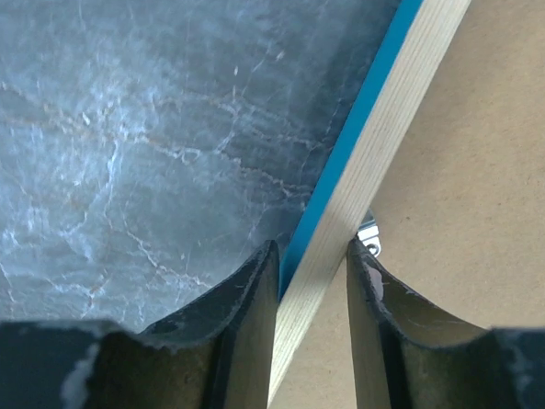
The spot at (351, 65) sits 137 millimetres from the camera.
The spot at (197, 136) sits 140 millimetres from the camera.
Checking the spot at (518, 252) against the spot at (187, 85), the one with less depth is the spot at (187, 85).
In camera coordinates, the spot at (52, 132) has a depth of 136 millimetres.
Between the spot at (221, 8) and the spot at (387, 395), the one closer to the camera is the spot at (387, 395).
